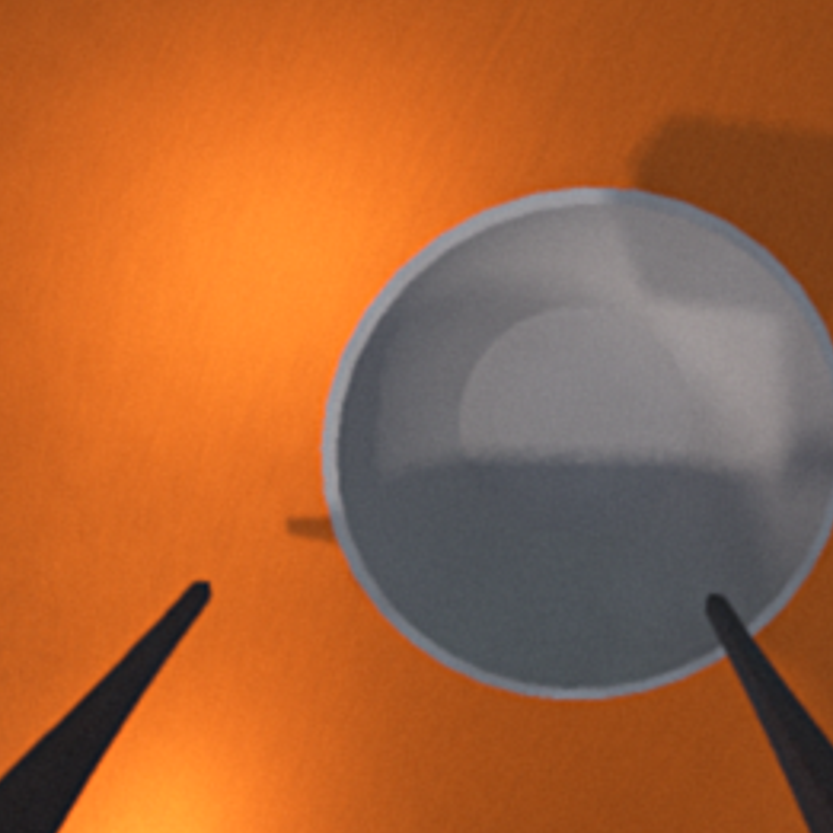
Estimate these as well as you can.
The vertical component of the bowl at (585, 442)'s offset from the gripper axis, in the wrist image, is 0.025 metres up.
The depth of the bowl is 0.176 metres.
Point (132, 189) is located 0.131 metres from the end effector's fingertips.
